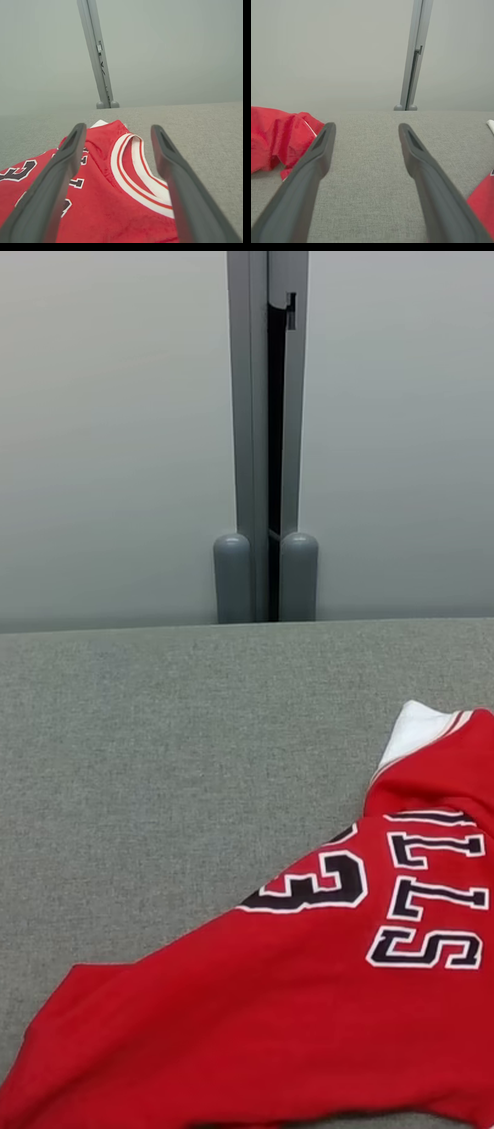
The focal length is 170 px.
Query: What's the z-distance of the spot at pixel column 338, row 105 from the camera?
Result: Around 77.5 centimetres
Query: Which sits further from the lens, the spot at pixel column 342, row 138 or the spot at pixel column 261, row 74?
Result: The spot at pixel column 261, row 74
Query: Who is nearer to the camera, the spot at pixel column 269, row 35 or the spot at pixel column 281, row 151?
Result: The spot at pixel column 281, row 151
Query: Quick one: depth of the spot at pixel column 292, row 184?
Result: Around 6.6 centimetres
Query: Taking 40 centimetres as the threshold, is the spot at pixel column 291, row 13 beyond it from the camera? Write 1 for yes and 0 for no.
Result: 1
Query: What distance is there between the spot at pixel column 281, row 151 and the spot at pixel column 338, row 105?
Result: Around 54.7 centimetres
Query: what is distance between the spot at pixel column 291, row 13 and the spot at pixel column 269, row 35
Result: Around 11.8 centimetres
